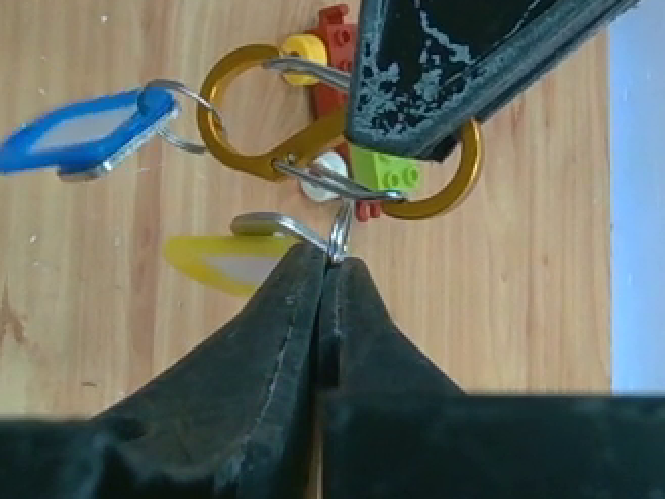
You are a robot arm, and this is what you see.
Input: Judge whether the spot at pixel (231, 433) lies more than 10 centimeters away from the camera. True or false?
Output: False
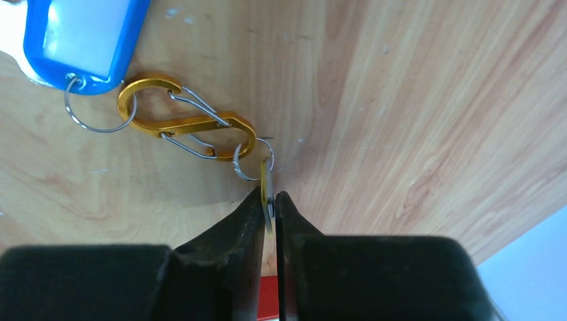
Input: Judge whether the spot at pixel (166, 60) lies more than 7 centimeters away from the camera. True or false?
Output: True
